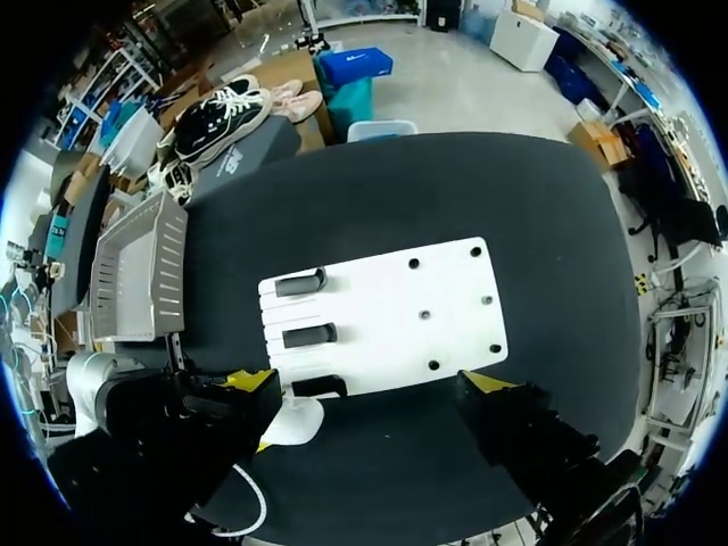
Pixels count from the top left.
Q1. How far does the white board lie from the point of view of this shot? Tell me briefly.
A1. Roughly 0.275 m.

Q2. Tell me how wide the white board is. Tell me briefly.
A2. Roughly 0.158 m.

